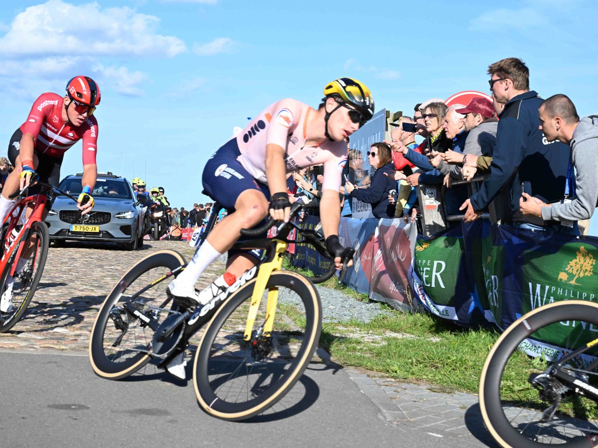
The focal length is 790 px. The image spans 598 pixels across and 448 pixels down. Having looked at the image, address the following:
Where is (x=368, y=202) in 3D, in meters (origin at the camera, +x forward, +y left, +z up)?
(11.44, -1.00, 0.32)

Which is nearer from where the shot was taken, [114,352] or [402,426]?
[402,426]

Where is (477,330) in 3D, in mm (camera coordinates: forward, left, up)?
(7585, -1714, -1022)

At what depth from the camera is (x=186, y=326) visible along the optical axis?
16.2 feet

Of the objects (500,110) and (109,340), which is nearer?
(109,340)

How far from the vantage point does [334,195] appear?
5.00 meters

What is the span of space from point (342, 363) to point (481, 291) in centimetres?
173

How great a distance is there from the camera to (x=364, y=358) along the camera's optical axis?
6.50 m

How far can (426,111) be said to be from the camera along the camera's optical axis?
9.09 m

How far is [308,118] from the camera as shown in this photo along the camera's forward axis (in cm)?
486

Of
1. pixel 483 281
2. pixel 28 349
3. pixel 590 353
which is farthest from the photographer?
pixel 483 281

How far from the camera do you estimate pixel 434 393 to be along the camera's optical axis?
5.45 metres

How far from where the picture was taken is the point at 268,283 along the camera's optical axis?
15.0 feet

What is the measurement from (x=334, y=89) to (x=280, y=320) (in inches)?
112

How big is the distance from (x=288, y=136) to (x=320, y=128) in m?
0.22

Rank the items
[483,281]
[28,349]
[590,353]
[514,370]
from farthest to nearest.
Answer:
[483,281], [28,349], [514,370], [590,353]

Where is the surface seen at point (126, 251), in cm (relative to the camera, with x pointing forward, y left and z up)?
(1985, 435, -70)

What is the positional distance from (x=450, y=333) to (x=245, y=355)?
12.0 ft

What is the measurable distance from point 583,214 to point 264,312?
7.94 ft

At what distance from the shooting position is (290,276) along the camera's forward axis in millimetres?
4472

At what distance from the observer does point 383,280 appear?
10273mm

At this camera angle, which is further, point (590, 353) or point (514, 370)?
point (514, 370)

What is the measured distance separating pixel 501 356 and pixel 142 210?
17454mm
